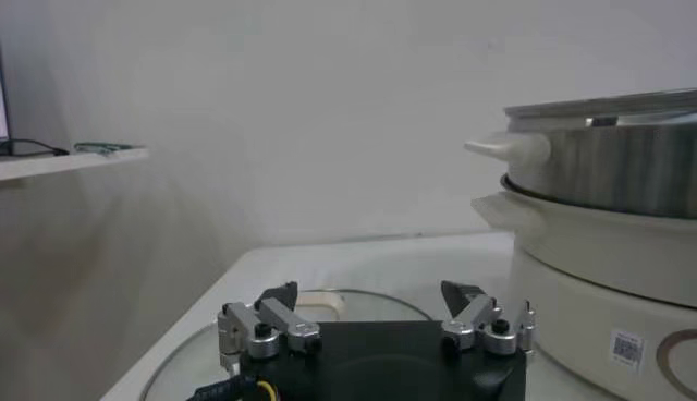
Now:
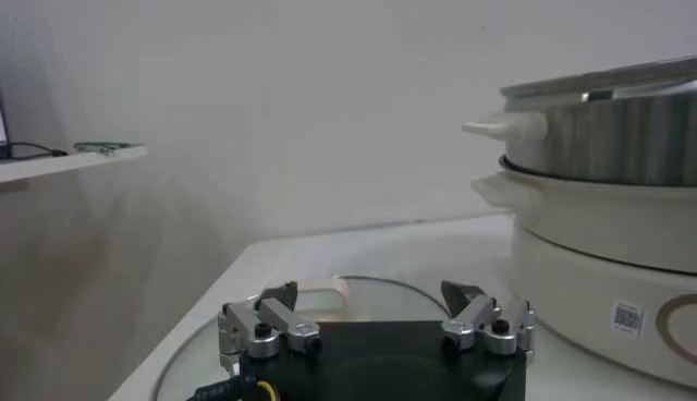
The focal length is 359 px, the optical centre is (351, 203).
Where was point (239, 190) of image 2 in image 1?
[238, 196]
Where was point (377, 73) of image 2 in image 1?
[382, 85]
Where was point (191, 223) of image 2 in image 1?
[189, 227]
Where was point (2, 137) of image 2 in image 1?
[4, 133]
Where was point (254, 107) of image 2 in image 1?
[257, 114]
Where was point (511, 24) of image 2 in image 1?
[517, 42]
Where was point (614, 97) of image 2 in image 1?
[618, 124]
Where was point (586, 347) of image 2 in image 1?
[583, 376]
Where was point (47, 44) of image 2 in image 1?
[55, 43]
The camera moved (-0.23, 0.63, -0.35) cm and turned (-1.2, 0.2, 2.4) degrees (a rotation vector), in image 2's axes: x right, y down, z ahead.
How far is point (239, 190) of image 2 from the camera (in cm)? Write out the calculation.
In image 1: (238, 196)
Lens distortion: small
Corrected for the turn = (238, 196) rotated by (1.2, -0.2, -2.4) degrees = (236, 193)
Parallax in x = 236 − 239 = -3 px, too small to triangulate
Estimated depth ≈ 68.1 cm
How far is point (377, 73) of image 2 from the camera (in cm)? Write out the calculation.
In image 1: (382, 85)
Lens distortion: small
Corrected for the turn = (382, 85) rotated by (1.2, -0.2, -2.4) degrees = (376, 75)
Parallax in y = 75 − 73 = 2 px, too small to triangulate
Estimated depth ≈ 61.3 cm
